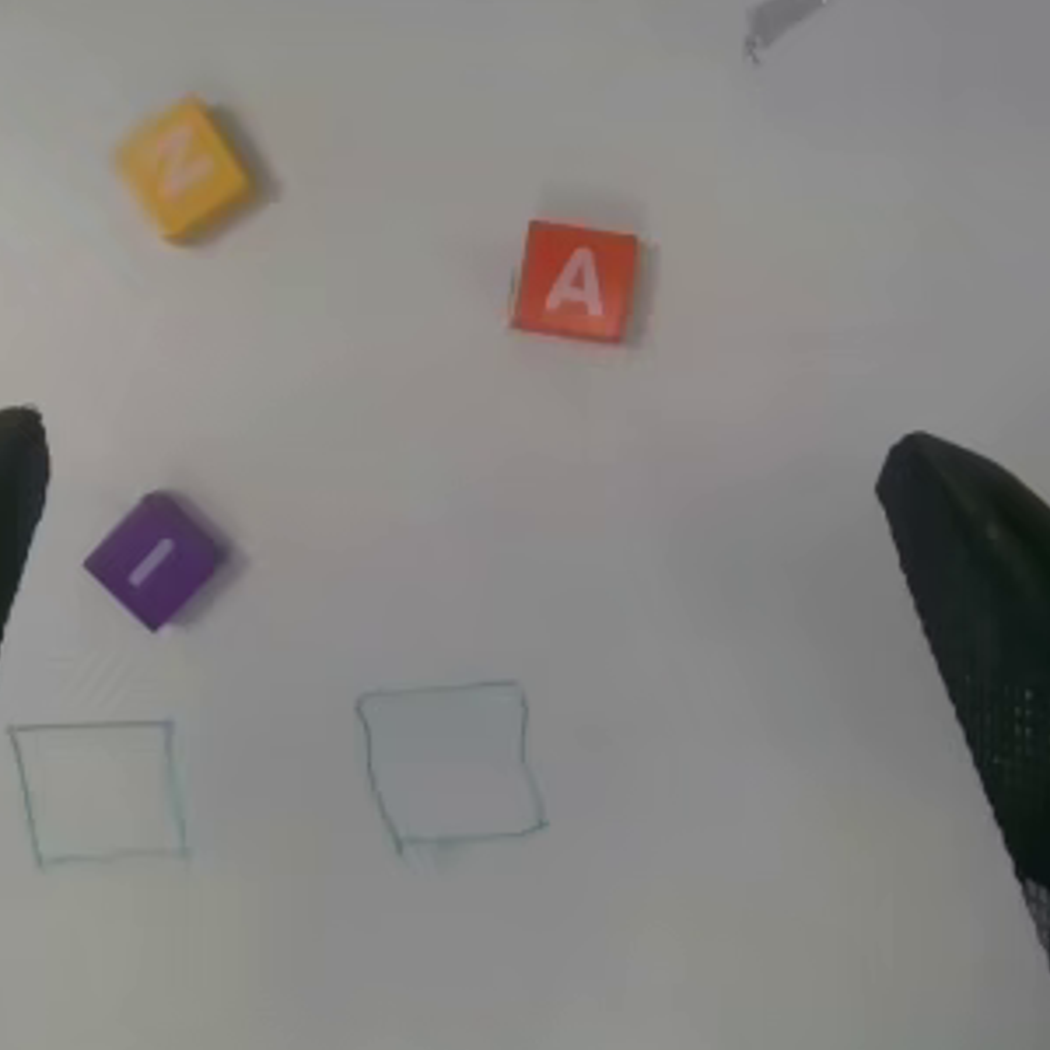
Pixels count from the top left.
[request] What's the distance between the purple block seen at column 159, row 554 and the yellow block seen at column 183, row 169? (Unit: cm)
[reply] Taking depth into account, the purple block seen at column 159, row 554 and the yellow block seen at column 183, row 169 are 11 cm apart.
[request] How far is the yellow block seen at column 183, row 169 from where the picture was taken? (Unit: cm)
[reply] The yellow block seen at column 183, row 169 lies at roughly 32 cm from the camera.
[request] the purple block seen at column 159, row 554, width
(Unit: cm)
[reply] The real-world width of the purple block seen at column 159, row 554 is close to 3 cm.
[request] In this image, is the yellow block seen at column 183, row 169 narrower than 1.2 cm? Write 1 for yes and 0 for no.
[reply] 0
